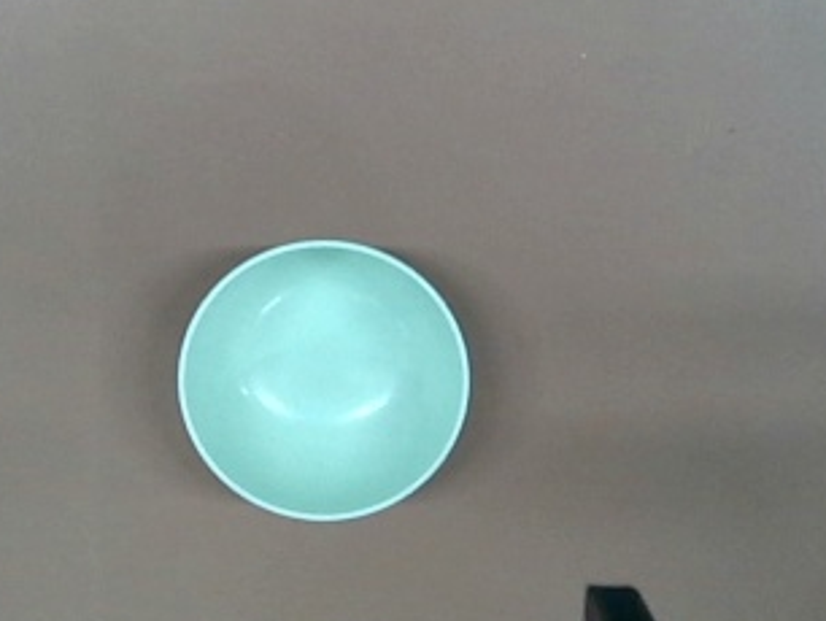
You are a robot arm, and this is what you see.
Give me the width of the green bowl at (322, 357), please. I need it in mm.

139 mm

depth from camera for the green bowl at (322, 357)
I need it in mm.

537 mm

